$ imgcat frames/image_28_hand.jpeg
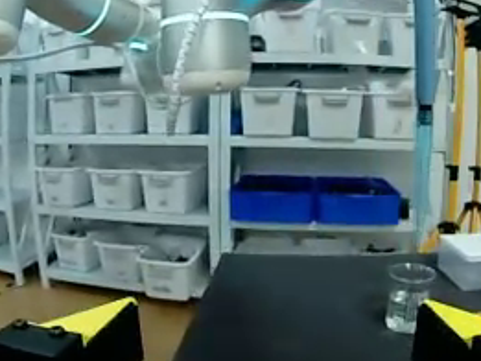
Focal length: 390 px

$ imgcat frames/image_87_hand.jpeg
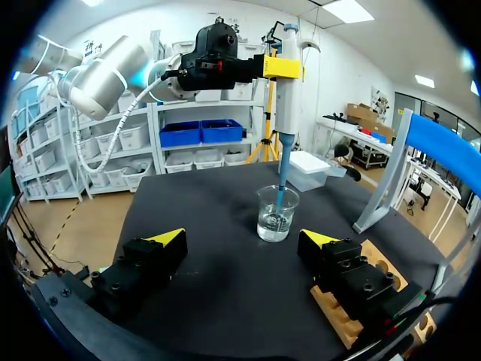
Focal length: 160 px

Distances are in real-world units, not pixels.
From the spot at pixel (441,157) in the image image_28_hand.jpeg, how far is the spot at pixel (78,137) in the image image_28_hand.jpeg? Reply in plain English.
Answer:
The real-world distance between the spot at pixel (441,157) in the image image_28_hand.jpeg and the spot at pixel (78,137) in the image image_28_hand.jpeg is approximately 2.17 m.
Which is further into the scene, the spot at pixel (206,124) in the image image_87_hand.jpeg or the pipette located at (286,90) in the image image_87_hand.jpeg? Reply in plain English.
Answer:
As for the spot at pixel (206,124) in the image image_87_hand.jpeg and the pipette located at (286,90) in the image image_87_hand.jpeg, the farther away is the spot at pixel (206,124) in the image image_87_hand.jpeg.
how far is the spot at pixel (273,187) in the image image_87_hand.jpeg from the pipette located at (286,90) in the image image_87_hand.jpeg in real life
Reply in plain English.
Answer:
The distance from the pipette located at (286,90) in the image image_87_hand.jpeg to the spot at pixel (273,187) in the image image_87_hand.jpeg is 0.16 m.
